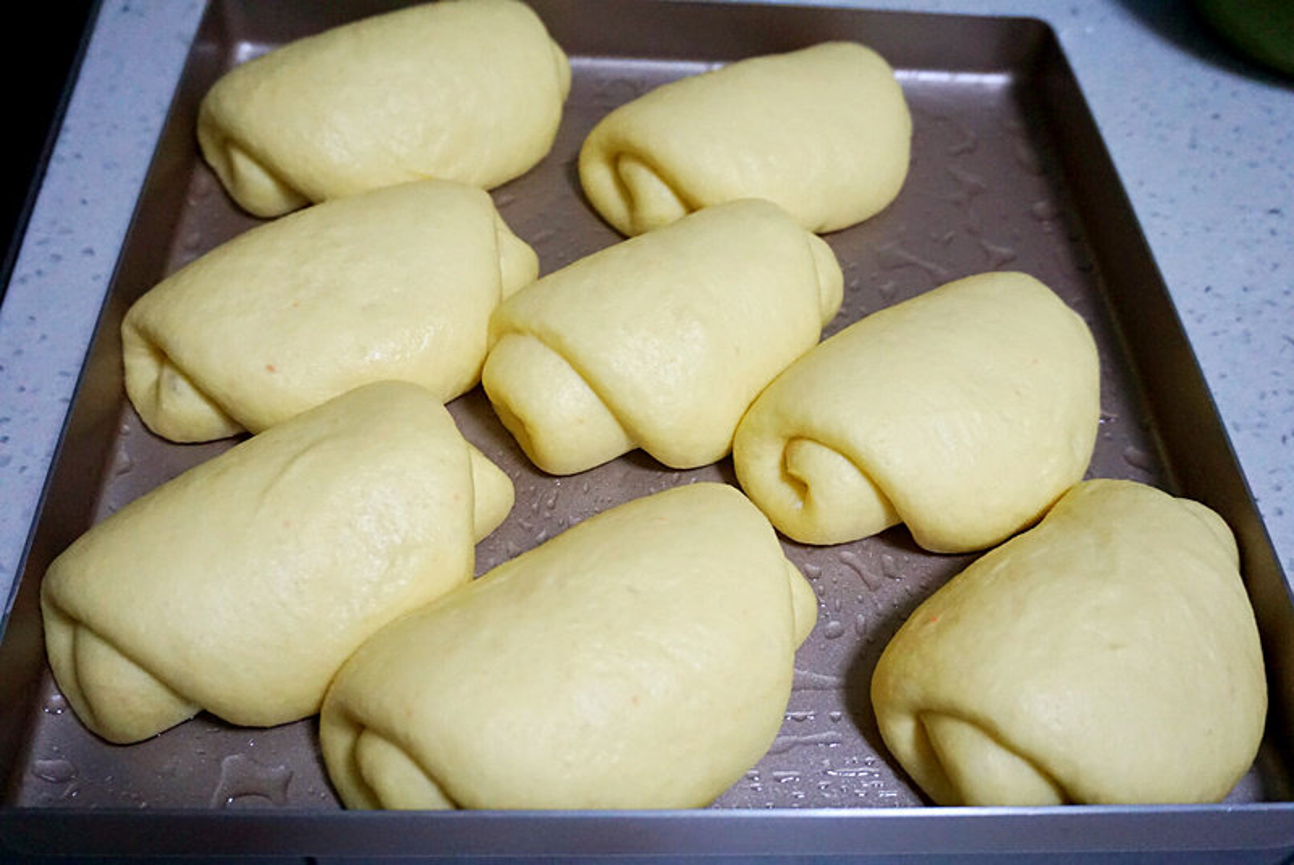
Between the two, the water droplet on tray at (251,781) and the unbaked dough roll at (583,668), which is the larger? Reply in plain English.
The unbaked dough roll, by longest dimension.

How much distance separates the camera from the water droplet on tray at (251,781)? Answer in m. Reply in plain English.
Looks like 0.400 m.

